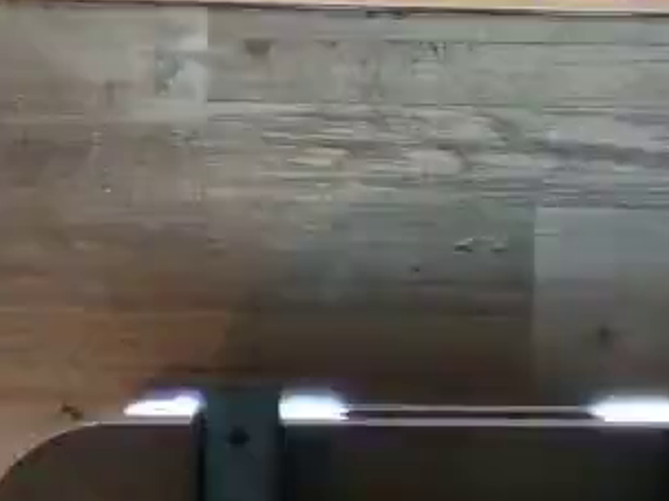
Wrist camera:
Q: Does the spot at 376,195 sit beyond the 20 in mark from the camera? (Y/N)
A: Y
Q: camera to the spot at 129,40 distance pls
A: 40 in
Q: Give me the range from the camera to the spot at 440,457.
A: 26 in
Q: Please tell me the depth of the spot at 352,345 as seen from the camera.
A: 39 in
Q: what depth is the spot at 590,371 at
A: 39 in
Q: what is distance of the spot at 374,14 to the camera
A: 39 in
Q: Work out how far the spot at 82,409 is from the camera's viewpoint.
A: 40 in
Q: how far the spot at 440,457 from the spot at 352,345
A: 13 in
